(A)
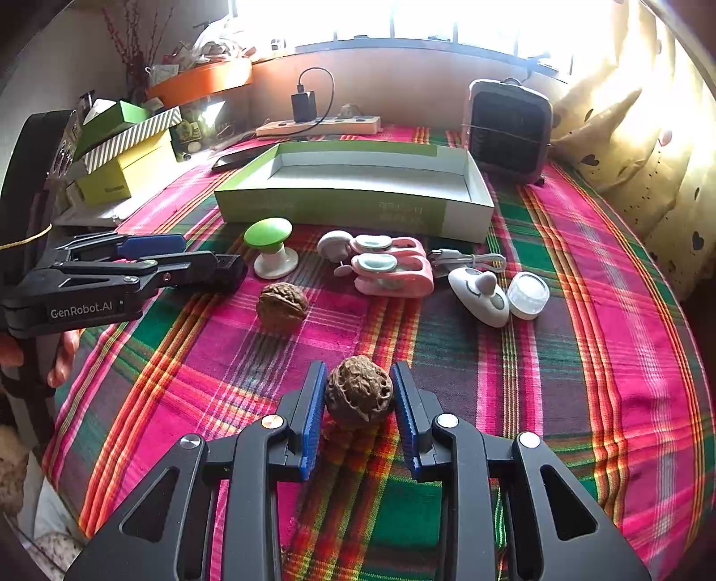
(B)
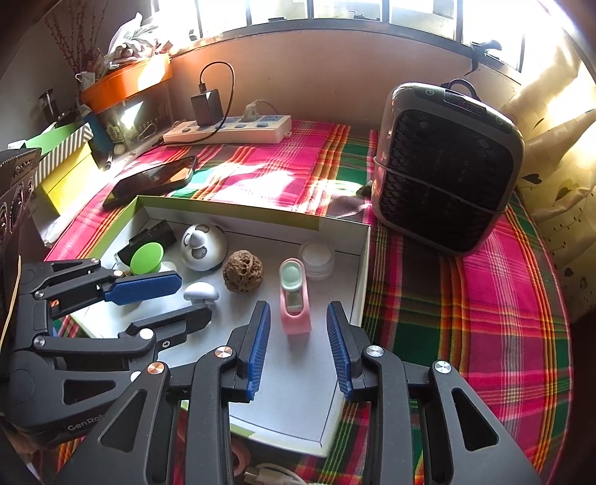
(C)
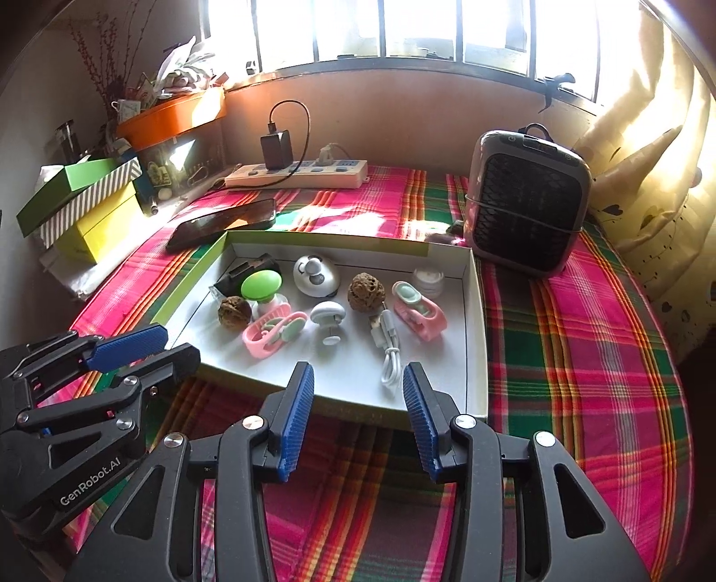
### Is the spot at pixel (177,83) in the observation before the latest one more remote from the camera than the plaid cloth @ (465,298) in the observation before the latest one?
Yes

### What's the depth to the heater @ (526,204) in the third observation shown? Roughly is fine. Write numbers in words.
One hundred ninety-seven millimetres

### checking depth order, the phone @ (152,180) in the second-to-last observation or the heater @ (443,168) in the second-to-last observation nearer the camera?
The heater

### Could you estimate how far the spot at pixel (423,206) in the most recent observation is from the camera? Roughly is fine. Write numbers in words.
Three hundred fifty-one millimetres

